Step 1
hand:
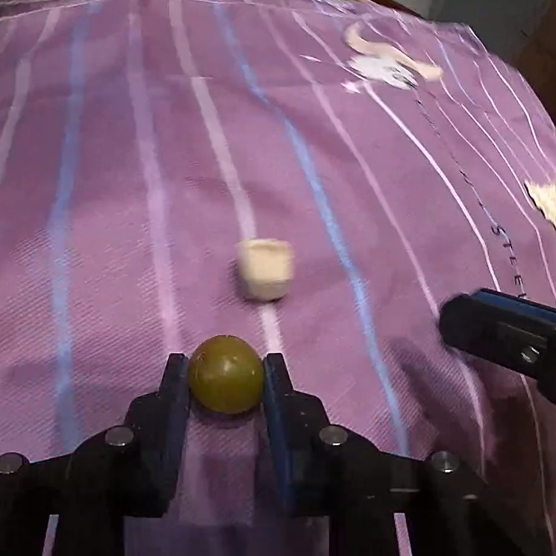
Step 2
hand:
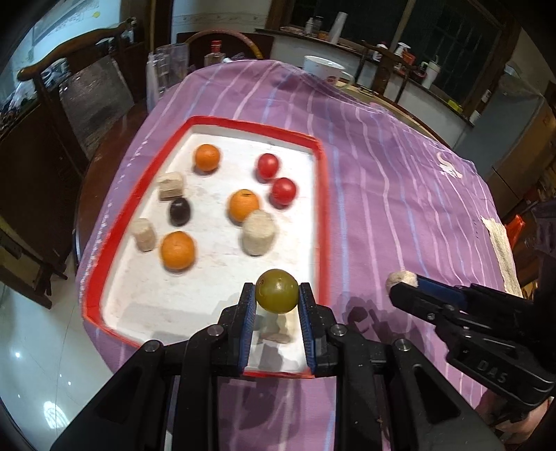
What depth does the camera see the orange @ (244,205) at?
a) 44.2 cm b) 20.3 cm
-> b
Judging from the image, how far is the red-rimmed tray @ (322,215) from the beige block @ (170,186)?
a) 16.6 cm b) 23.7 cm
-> a
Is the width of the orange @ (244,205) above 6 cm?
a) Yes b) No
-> b
